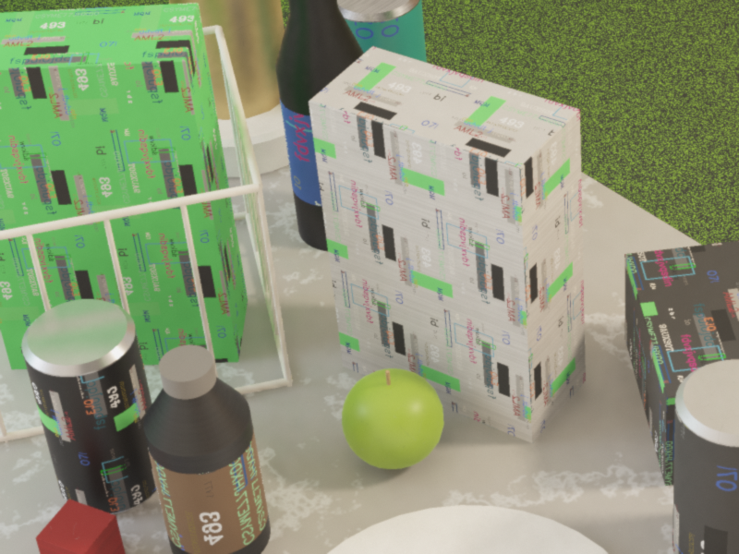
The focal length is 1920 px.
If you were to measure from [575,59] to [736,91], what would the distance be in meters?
0.250

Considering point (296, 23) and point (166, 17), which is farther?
point (296, 23)

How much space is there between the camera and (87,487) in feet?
3.745

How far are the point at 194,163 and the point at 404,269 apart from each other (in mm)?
141

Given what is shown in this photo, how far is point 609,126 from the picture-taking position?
8.922 ft

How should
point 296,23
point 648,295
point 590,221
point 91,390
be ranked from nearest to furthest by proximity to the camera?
point 91,390 < point 648,295 < point 296,23 < point 590,221

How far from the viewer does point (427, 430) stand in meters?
1.140

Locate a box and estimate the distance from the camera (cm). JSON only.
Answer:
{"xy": [112, 149], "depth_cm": 115.1}

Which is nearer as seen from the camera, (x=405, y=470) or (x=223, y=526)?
(x=223, y=526)

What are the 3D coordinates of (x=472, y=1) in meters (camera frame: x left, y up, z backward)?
(-0.162, 0.432, -3.011)

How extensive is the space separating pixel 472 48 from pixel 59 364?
1893 millimetres

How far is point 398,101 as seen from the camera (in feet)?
3.621

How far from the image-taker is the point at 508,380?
1.153m

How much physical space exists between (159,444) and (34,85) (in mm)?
228

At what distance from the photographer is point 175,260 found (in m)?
1.204

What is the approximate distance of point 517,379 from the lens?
3.766 feet

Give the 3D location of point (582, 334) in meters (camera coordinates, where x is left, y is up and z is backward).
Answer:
(-0.132, -0.036, -1.187)

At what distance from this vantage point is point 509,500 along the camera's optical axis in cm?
114.1
